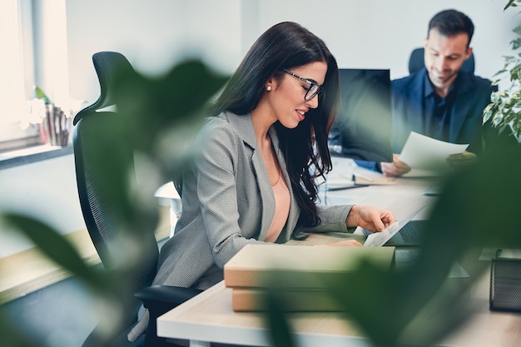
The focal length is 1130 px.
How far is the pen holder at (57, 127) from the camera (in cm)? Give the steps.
Edge pixels: (53, 103), (53, 145)
Physical size ≈ 15.9 cm
Size in pixels = 145 - 103 = 42 px
Distance from the camera = focal length × physical size / size in pixels = 1130 × 15.9 / 42 = 427.8 cm
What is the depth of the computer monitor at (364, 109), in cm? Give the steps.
Edge pixels: (360, 68), (360, 160)
Physical size ≈ 28.7 cm
Size in pixels = 160 - 68 = 92 px
Distance from the camera = focal length × physical size / size in pixels = 1130 × 28.7 / 92 = 352.5 cm
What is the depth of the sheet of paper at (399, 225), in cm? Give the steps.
Edge pixels: (365, 240), (428, 205)
Physical size ≈ 17.4 cm
Size in pixels = √((428 - 365)² + (240 - 205)²) = 72 px
Distance from the camera = focal length × physical size / size in pixels = 1130 × 17.4 / 72 = 273.1 cm
